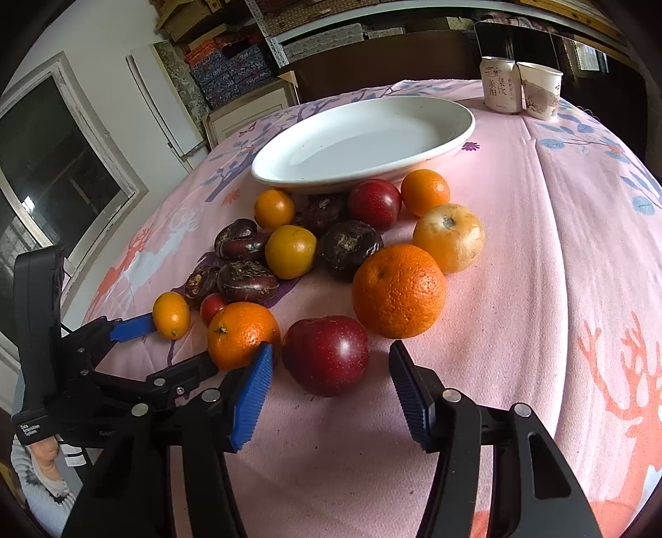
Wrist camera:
one word, left or right: which side of the small red fruit near (212, 303) is the white plate near (387, 137) on in the picture? Right.
Does the dark red apple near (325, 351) appear to the left or to the right of the small red fruit near (212, 303) in the frame? Right.
Is the dark red apple too wide to fit in a gripper that opens to 2 cm? Yes or no? Yes.
Image-space vertical direction of the white plate near (387, 137) relative to the small red fruit near (212, 303): up or down? Up.
How does the dark red apple compare with the white plate near (387, 137) in distance from the camera? Answer farther or closer. Closer.
If the small red fruit near (212, 303) is the reference, is the dark red apple closer to the camera or farther away? Closer.
To put the dark red apple at the white plate near (387, 137), which way in the frame must it move? Answer with up or down. Up.
